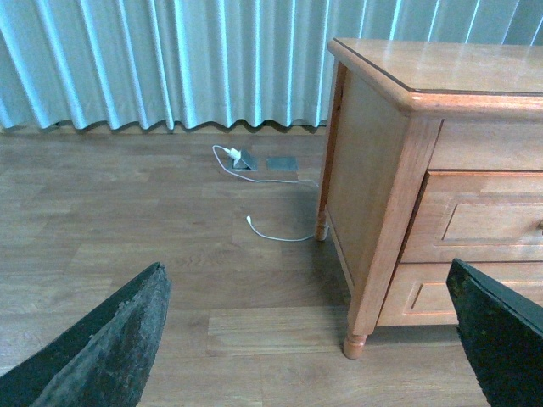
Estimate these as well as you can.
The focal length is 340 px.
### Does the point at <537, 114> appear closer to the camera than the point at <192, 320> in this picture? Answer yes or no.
yes

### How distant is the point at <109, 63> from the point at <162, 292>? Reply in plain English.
About 155.2 centimeters, straight-line.

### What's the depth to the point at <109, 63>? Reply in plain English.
The camera is 137.3 centimeters from the point at <109, 63>.

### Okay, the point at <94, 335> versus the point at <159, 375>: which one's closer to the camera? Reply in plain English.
The point at <94, 335>, I think.

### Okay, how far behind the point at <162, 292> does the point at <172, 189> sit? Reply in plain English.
Estimated 106.3 centimeters.

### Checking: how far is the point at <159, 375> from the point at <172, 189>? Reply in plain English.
Estimated: 66.9 centimeters.

